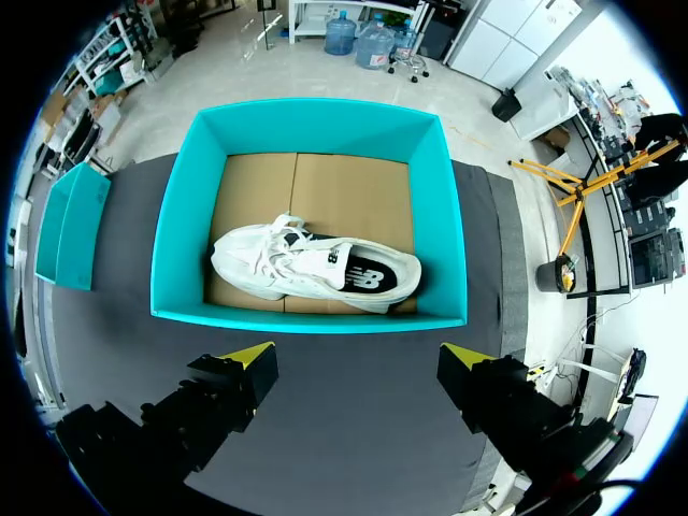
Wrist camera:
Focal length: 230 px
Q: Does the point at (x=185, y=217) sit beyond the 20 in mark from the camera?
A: Nope.
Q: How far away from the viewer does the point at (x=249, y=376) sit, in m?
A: 0.075
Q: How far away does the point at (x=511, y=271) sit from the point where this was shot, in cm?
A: 41.5
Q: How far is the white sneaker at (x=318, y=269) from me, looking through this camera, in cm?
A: 24.2
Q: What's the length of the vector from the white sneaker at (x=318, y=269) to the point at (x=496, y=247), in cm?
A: 37.7
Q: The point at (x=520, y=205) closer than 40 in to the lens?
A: Nope.
